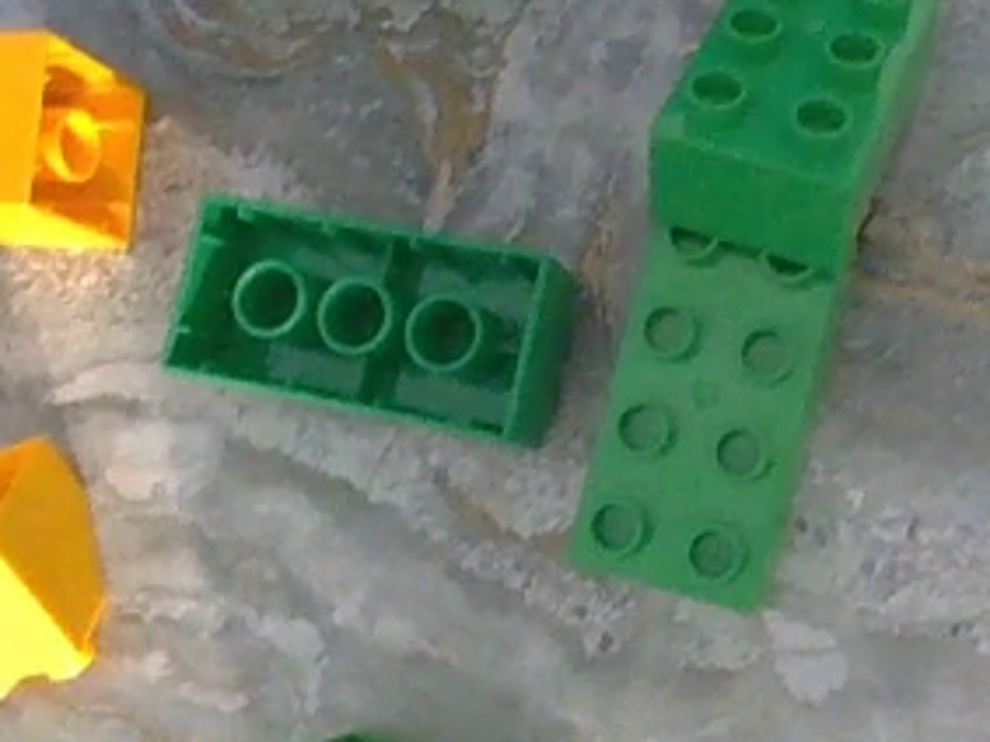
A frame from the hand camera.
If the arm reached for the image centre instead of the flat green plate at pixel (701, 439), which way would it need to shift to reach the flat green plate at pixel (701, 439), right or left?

Right.

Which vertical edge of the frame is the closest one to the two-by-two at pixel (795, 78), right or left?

Right.

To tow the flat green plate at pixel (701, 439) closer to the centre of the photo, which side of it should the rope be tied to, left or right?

Left.

